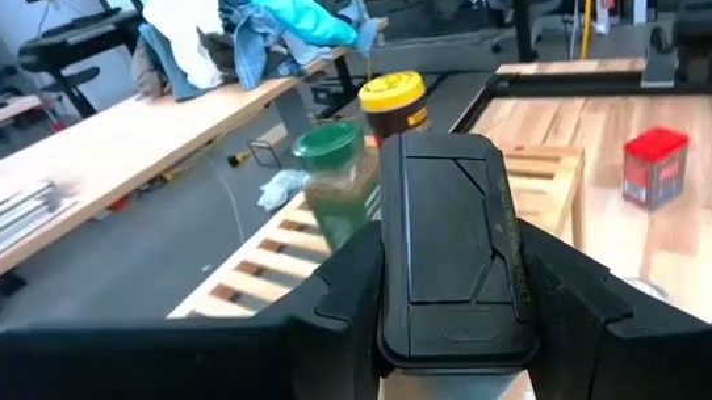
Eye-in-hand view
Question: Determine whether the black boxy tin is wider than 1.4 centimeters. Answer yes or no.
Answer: Yes

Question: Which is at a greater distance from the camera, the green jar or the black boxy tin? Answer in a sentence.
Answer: Of the green jar and the black boxy tin, the one sitting further away is the green jar.

